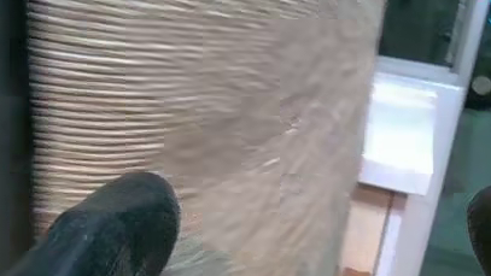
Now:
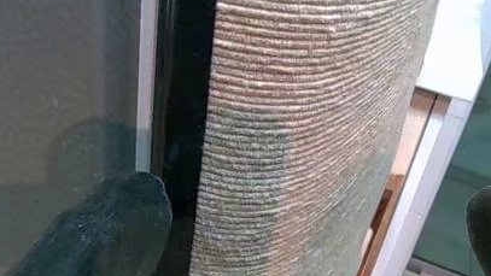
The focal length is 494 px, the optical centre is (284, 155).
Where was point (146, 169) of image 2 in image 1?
hidden
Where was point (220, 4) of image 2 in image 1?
moved
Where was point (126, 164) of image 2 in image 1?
hidden
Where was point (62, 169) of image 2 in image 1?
hidden
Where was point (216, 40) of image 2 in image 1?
moved
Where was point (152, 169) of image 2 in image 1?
hidden
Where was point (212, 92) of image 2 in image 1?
moved
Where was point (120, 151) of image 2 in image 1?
hidden
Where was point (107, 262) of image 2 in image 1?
on the gripper
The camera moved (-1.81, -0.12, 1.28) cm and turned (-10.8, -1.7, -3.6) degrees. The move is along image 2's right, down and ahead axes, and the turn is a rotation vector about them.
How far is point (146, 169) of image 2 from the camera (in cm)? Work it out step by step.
Match in image 1: hidden, so can't triangulate
Depth by eye ≈ 11.5 cm
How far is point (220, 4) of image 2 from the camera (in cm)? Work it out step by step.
Match in image 1: it moved, so can't triangulate
Depth by eye ≈ 9.0 cm
